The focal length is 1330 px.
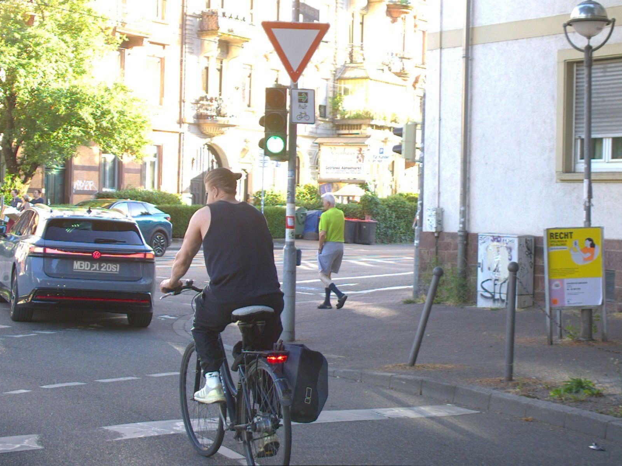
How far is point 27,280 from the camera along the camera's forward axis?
58.0ft

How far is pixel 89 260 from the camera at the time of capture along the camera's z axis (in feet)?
54.2

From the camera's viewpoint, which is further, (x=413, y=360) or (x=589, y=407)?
(x=413, y=360)

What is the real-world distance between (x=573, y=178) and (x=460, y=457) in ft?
33.6

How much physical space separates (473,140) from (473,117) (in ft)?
1.13

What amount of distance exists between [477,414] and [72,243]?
24.3ft

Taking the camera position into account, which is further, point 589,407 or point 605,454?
point 589,407

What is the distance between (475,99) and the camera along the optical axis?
64.9ft

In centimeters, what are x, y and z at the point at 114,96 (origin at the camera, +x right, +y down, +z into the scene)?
(-631, -433, 4262)

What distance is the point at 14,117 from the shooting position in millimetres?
44397

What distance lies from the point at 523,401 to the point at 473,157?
948 cm

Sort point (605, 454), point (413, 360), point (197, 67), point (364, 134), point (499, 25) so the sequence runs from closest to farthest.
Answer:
point (605, 454) → point (413, 360) → point (499, 25) → point (197, 67) → point (364, 134)

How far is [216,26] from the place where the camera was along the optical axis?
57.8 metres

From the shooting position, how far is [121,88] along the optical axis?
4553 cm

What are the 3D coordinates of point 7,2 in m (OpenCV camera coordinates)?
(-10.25, -7.75, 44.88)

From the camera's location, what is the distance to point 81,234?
16.7 metres

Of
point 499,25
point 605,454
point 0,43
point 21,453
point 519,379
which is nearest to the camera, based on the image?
point 21,453

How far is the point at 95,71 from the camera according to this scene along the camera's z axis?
145 feet

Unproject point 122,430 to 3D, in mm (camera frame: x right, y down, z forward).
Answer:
(-1283, 1336, 9064)

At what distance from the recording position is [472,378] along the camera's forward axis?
12.0m

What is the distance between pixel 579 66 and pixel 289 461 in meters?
12.2

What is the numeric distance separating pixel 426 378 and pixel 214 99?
46.6 meters

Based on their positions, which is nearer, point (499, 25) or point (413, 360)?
point (413, 360)
